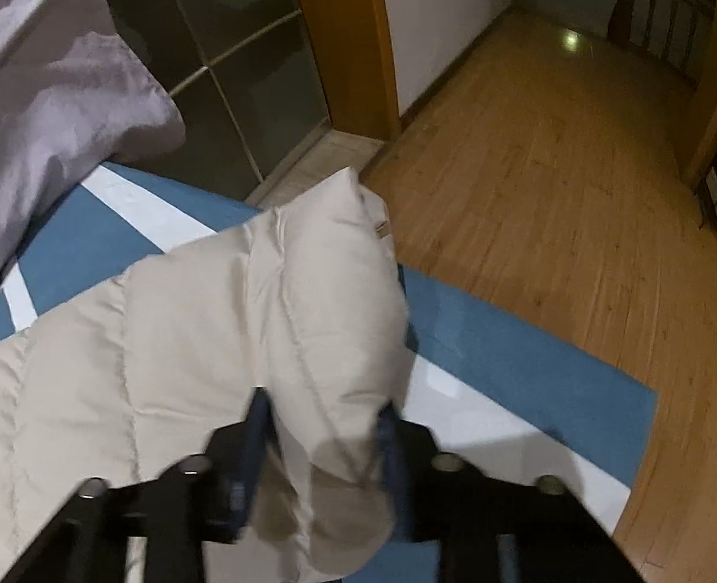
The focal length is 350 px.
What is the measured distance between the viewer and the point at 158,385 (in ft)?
0.368

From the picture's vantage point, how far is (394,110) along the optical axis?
1161 millimetres

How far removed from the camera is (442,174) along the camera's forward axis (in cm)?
115.0

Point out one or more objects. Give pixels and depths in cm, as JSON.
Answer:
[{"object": "floor", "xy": [551, 195], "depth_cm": 104.9}]

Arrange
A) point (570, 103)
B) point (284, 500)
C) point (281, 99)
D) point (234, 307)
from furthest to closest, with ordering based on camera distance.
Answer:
point (570, 103)
point (281, 99)
point (234, 307)
point (284, 500)

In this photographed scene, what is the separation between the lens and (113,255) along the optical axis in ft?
0.625

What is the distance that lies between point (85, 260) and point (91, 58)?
0.267 metres

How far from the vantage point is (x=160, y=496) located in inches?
2.24

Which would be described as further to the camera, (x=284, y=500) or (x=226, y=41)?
(x=226, y=41)

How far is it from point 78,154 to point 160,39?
2.222ft

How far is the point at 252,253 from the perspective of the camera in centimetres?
13.1

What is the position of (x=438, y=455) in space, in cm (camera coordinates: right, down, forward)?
(2.0, 3.9, 7.8)

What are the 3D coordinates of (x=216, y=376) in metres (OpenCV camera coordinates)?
(-0.051, 0.031, 0.117)

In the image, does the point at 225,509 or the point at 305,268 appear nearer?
the point at 225,509

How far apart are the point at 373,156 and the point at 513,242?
60.4 centimetres

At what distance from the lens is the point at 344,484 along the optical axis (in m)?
0.092

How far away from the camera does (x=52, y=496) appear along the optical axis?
0.088m
